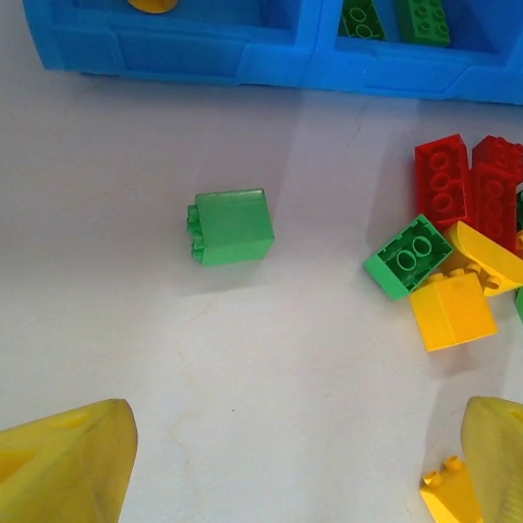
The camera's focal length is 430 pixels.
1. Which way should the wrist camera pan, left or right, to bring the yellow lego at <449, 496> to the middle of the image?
Right
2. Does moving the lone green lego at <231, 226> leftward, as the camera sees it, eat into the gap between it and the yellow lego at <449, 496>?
No
